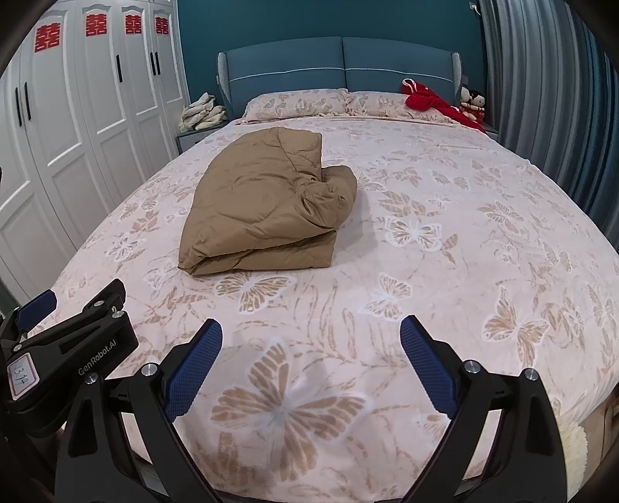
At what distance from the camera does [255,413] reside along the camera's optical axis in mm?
193

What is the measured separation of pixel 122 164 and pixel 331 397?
1.65 m

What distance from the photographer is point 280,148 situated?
0.41 m

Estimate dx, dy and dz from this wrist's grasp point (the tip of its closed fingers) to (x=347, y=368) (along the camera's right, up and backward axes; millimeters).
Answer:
(40, -85, -97)

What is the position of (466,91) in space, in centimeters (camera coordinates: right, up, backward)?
(133.0, 135.3, -134.2)

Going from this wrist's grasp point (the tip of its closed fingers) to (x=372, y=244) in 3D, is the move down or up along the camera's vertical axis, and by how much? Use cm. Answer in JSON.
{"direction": "up", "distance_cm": 4.8}

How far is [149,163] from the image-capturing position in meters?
1.36

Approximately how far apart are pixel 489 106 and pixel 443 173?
1838mm

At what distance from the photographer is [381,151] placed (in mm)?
717

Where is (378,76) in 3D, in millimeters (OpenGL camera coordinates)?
(507, 1272, -1334)

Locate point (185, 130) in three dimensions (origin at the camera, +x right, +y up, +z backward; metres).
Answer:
(-1.047, 1.025, -1.632)

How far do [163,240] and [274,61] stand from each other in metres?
1.66

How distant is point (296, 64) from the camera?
53.24 inches

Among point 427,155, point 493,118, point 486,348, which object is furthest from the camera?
point 493,118

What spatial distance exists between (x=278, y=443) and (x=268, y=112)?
151.6cm

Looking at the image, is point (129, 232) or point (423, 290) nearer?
point (423, 290)

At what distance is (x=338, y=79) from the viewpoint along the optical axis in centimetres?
140.1

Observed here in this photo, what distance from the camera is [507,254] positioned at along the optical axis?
12.59 inches

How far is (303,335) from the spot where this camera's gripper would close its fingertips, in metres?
0.14

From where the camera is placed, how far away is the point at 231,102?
5.055 ft

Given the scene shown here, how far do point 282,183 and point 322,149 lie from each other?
0.48m

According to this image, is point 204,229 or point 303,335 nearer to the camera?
point 303,335

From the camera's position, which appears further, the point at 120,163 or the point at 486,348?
the point at 120,163

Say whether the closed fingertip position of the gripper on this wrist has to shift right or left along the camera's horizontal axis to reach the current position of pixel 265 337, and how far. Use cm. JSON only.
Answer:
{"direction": "left", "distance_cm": 5.2}

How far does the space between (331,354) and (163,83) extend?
2.16m

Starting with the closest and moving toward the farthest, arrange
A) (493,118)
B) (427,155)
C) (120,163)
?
(427,155) < (120,163) < (493,118)

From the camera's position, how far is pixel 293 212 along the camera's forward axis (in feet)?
0.97
